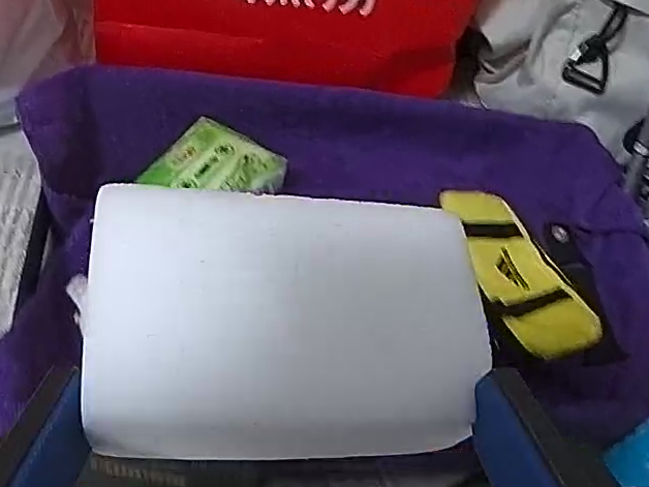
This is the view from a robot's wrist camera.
> Can I get the width of the white foam block near <244, 326>, in m?
0.051 m
> Please report the distance between the lens and the purple towel near <95, 125>. In m, please.
0.339 m
> Quick one: depth of the green tissue pack near <210, 158>, in m?
0.314 m
